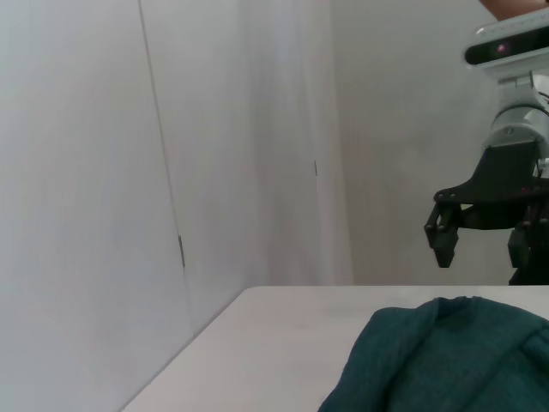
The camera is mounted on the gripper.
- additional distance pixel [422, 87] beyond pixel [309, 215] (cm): 28.4
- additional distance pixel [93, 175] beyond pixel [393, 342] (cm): 28.2
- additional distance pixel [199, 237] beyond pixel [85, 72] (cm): 22.5
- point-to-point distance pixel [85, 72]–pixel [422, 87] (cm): 127.7
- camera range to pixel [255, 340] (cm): 71.8
